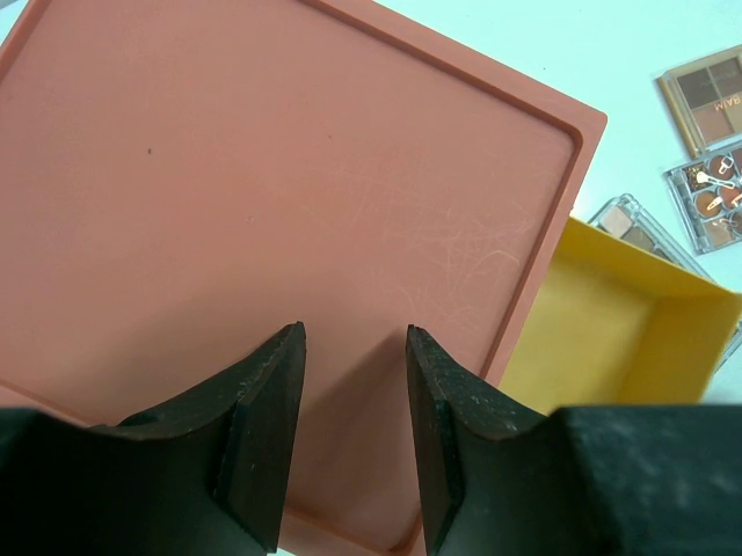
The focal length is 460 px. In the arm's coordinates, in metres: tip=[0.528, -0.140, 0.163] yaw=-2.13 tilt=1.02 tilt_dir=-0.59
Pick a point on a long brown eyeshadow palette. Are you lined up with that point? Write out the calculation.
Long brown eyeshadow palette: at (702, 92)
Going straight down, the gripper lands at: (354, 335)
Error right in the image: about 0.256 m
Error up in the image: about 0.177 m
Image right, in the arm's axes = (cos(yaw), sin(yaw)) = (cos(-2.13), sin(-2.13)) = (-0.531, -0.848)
Image up, in the arm's axes = (-sin(yaw), cos(yaw)) = (0.848, -0.531)
Move = error right * image right + error up * image up = 0.256 * (-0.531, -0.848) + 0.177 * (0.848, -0.531) = (0.014, -0.311) m
Target = tip + move = (0.528, -0.140) + (0.014, -0.311) = (0.542, -0.451) m
Distance to move = sqrt(0.014^2 + (-0.311)^2) = 0.311 m
Lined up (within 0.02 m)? 0.311 >= 0.02, so no
